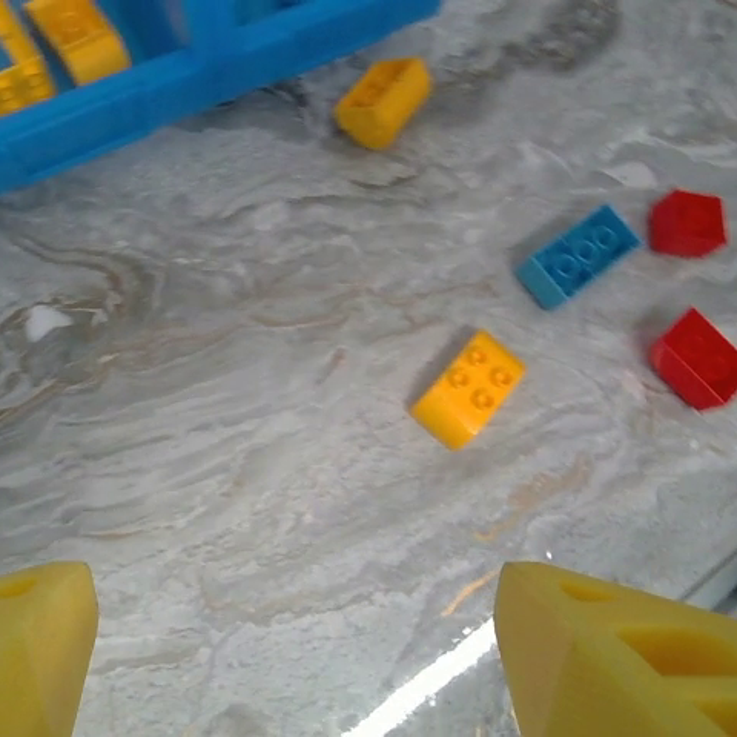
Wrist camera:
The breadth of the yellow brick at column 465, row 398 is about 3 centimetres.
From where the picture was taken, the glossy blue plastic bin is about 29 centimetres away.
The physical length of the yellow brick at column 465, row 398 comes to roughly 6 centimetres.
